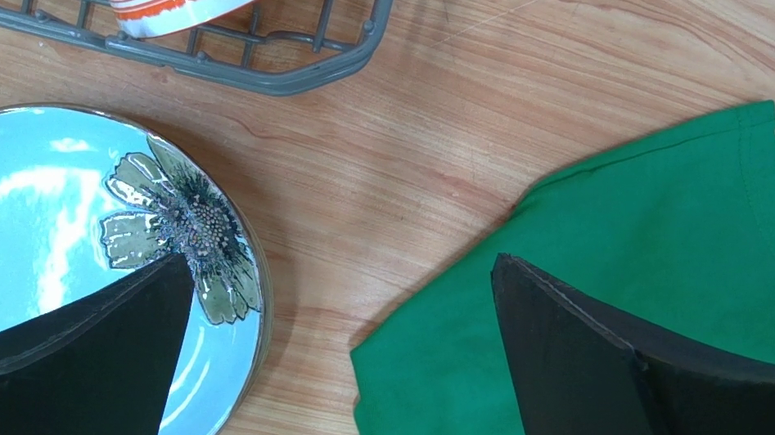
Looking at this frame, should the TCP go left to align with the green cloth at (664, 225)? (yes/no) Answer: No.
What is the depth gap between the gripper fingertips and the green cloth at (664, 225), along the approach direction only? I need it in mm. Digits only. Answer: 96
